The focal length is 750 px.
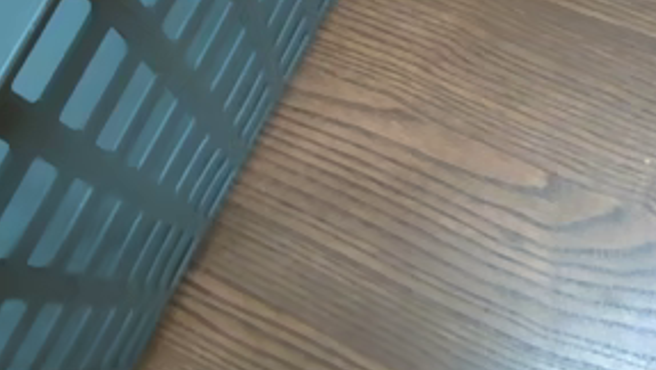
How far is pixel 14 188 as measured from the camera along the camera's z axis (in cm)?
17.5

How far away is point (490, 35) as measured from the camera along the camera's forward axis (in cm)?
39.7

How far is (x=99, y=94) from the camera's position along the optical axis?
195 millimetres

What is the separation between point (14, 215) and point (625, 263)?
0.941 ft

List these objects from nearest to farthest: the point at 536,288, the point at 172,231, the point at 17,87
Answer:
1. the point at 17,87
2. the point at 172,231
3. the point at 536,288

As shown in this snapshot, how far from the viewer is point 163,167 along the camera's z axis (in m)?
0.258

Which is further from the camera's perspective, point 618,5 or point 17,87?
point 618,5

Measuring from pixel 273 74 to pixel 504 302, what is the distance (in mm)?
158

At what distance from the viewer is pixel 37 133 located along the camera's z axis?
0.567 ft

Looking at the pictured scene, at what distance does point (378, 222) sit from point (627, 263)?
0.125 metres

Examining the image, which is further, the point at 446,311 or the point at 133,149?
the point at 446,311

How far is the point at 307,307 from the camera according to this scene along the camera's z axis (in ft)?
1.236

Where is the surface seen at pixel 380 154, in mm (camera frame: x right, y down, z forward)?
(28, -16, 390)

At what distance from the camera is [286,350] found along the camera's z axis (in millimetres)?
373

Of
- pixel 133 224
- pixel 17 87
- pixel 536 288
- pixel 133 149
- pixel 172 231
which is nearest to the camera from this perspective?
pixel 17 87

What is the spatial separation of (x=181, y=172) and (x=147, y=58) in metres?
0.078

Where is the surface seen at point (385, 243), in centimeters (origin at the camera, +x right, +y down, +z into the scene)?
(2.9, 3.0, 37.9)

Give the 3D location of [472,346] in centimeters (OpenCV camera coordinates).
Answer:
(7.1, 7.9, 36.2)

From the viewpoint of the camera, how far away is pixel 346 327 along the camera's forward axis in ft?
1.220

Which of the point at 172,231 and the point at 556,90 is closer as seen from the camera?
the point at 172,231

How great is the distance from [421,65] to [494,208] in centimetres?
8.7

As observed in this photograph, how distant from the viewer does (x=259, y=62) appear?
12.12 inches

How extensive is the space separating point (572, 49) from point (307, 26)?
0.465 ft
